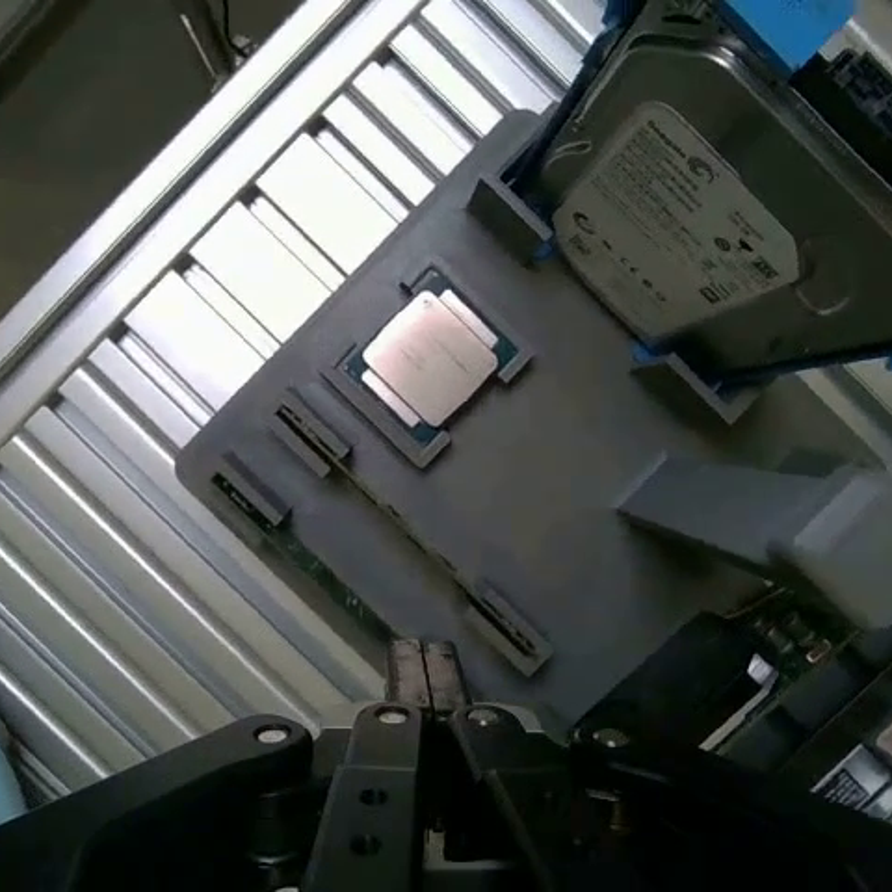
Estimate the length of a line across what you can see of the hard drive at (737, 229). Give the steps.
Physical size ≈ 9.9 cm
Opposite edges: (592, 85), (861, 353)
Size in the image = √((861 - 592)² + (353 - 85)²) = 380 px
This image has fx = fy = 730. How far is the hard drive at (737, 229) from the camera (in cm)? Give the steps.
Distance = focal length × physical size / size in the image = 730 × 9.9 / 380 = 19.0 cm
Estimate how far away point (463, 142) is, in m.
0.303
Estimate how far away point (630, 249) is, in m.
0.238
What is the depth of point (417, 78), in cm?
30.4
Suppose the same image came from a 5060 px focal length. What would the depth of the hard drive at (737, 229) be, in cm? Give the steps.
Distance = focal length × physical size / size in the image = 5060 × 9.9 / 380 = 131.8 cm
